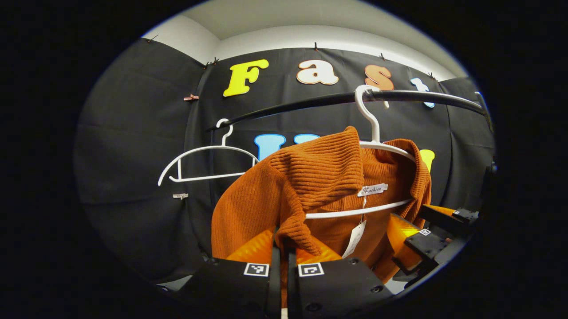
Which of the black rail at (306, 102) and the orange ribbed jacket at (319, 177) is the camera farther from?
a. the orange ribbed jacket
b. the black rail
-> b
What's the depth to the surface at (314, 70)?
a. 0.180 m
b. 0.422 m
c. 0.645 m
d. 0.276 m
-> c
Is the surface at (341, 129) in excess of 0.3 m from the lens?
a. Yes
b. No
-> a
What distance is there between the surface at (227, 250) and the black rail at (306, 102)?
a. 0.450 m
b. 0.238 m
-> b
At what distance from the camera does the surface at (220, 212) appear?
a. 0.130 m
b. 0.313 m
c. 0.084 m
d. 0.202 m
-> a
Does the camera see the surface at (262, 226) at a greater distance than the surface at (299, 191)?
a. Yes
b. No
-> a
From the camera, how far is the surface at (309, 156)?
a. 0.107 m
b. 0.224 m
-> a
